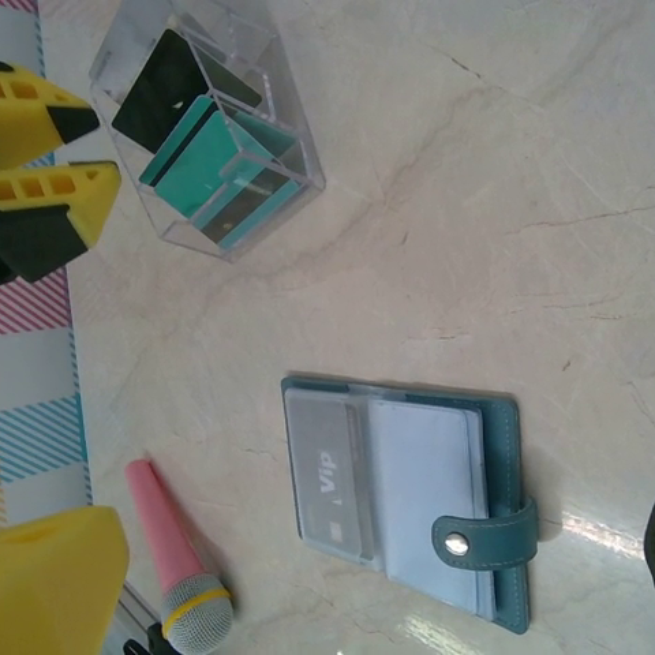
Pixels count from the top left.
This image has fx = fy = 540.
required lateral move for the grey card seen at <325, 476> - left
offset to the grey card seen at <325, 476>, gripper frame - left: 1.3 inches, down: 5.3 inches, forward: 6.6 inches
